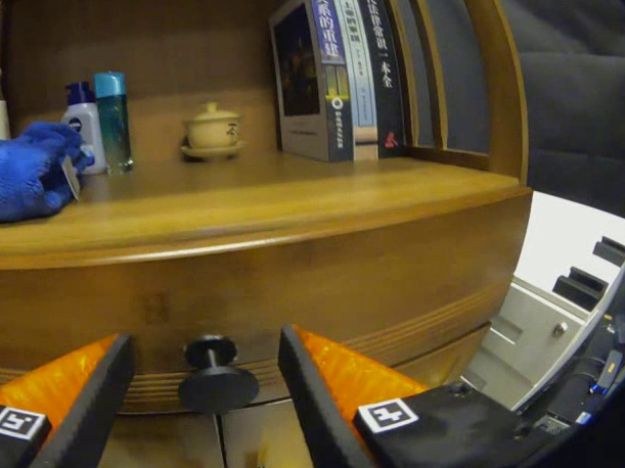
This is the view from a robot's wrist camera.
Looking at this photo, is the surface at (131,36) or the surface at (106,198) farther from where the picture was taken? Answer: The farther one is the surface at (131,36).
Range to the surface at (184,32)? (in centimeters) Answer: Depth: 40.8 cm.
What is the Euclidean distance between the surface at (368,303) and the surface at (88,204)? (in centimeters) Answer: Close to 21.0 cm.
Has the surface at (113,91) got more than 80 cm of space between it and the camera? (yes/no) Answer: No
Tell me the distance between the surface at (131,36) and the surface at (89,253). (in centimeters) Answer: They're about 46.8 cm apart.
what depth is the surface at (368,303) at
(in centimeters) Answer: About 20.3 cm.
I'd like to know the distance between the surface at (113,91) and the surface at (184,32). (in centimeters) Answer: My estimate is 19.4 cm.
